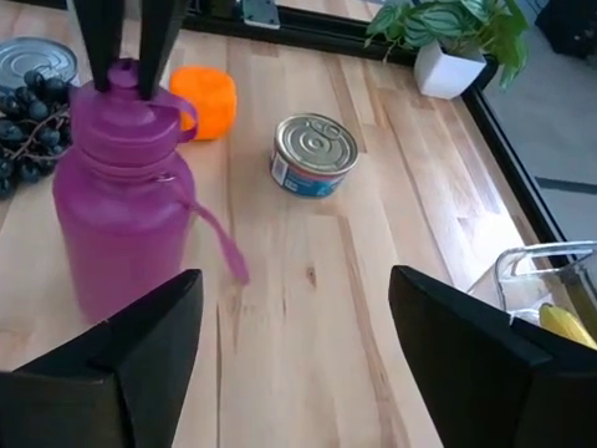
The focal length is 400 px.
<question>How far would I have to move to get from the tin can at pixel (314, 157) to point (280, 113) in a straight line? Give it in cm. No need to be exact. Write numbers in words.</question>
<answer>twelve centimetres</answer>
<question>Estimate the camera's range to the tin can at pixel (314, 157). Give it in cm. No need to be exact. Write numbers in words.</question>
<answer>thirty-nine centimetres</answer>
<question>Of the two, point (328, 373) and point (152, 147), which is closest to the camera?</question>
<answer>point (152, 147)</answer>
<question>Say the depth of point (422, 260). Give it in cm. No need to be exact. Write numbers in words.</question>
<answer>forty-one centimetres</answer>
